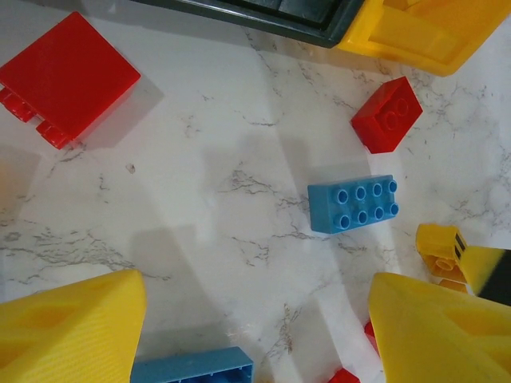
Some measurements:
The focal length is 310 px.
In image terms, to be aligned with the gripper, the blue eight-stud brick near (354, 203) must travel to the left.
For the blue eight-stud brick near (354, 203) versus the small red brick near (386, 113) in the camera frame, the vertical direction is down.
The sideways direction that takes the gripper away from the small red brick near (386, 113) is left.
